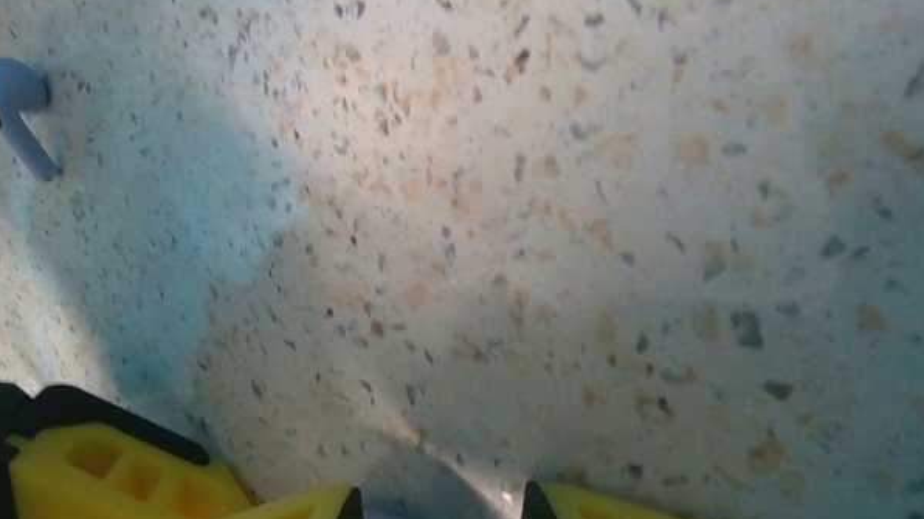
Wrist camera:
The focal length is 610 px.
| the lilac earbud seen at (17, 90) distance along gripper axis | 9.5 centimetres |
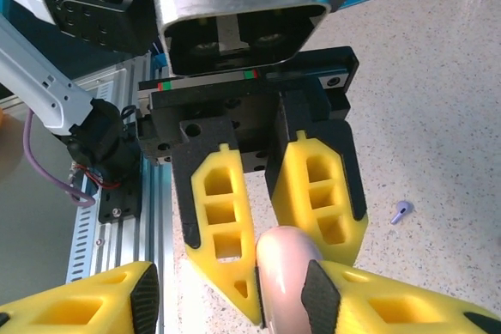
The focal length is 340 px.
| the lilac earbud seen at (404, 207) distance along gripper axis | 26.4 centimetres |
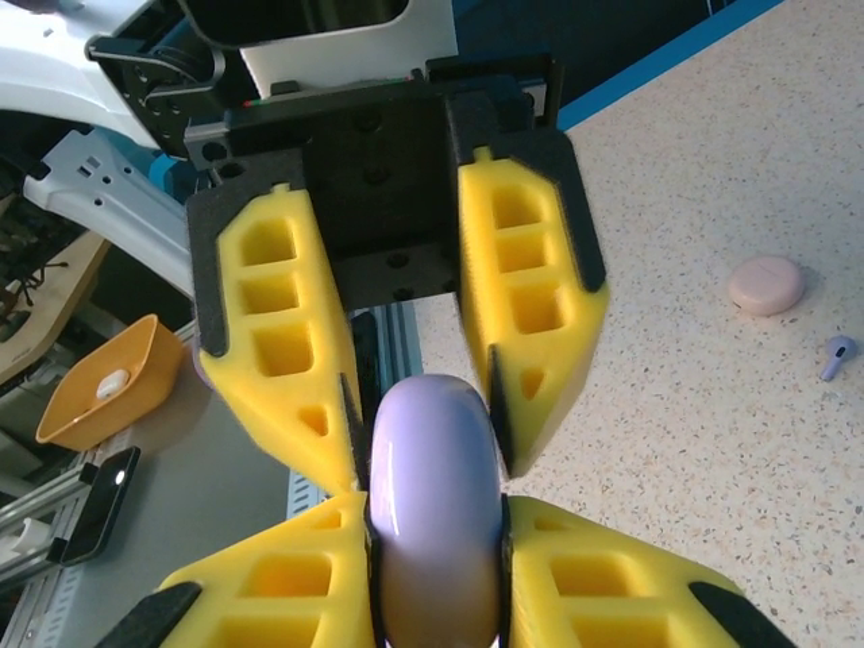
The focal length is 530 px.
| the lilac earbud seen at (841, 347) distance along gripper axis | 23.0 centimetres |
